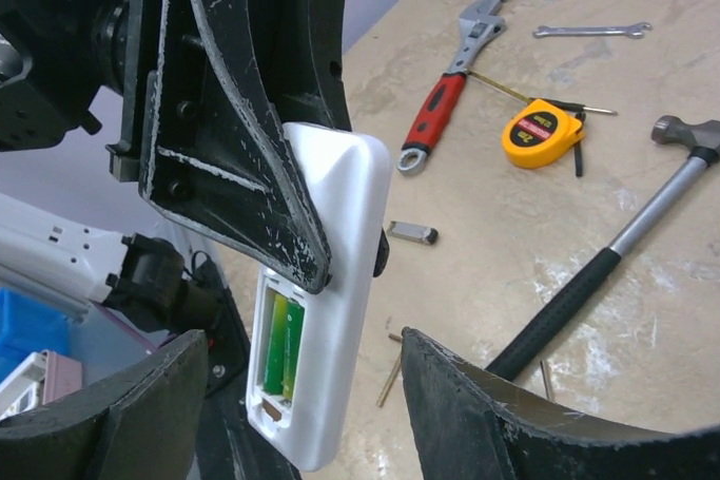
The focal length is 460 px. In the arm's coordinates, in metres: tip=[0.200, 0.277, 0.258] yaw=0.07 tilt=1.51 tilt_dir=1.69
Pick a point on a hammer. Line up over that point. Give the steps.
Hammer: pixel (714, 139)
Spot straight below the gripper: (329, 358)
Gap right in the image ≈ 0.192 m
Gap up in the image ≈ 0.186 m
Image right, in the arm's axes = (cos(yaw), sin(yaw)) = (cos(0.07), sin(0.07)) = (0.998, 0.070)
Image up, in the arm's axes = (-sin(yaw), cos(yaw)) = (-0.070, 0.998)
Move = gap right · image right + gap up · image up = 0.192 · (0.998, 0.070) + 0.186 · (-0.070, 0.998) = (0.179, 0.199) m
Target = tip + move = (0.200, 0.277) + (0.179, 0.199) = (0.379, 0.476) m
Length of the move = √(0.179² + 0.199²) = 0.268 m
Lined up before the move (within 0.02 m)? 0.268 ≥ 0.02, so no
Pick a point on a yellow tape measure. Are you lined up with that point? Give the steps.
Yellow tape measure: pixel (543, 132)
Spot straight below the gripper: (329, 358)
Gap right in the image ≈ 0.104 m
Gap up in the image ≈ 0.259 m
Image right, in the arm's axes = (cos(yaw), sin(yaw)) = (cos(0.07), sin(0.07)) = (0.998, 0.070)
Image up, in the arm's axes = (-sin(yaw), cos(yaw)) = (-0.070, 0.998)
Move = gap right · image right + gap up · image up = 0.104 · (0.998, 0.070) + 0.259 · (-0.070, 0.998) = (0.086, 0.266) m
Target = tip + move = (0.200, 0.277) + (0.086, 0.266) = (0.286, 0.543) m
Length of the move = √(0.086² + 0.266²) = 0.280 m
Lined up (within 0.02 m)? 0.280 ≥ 0.02, so no
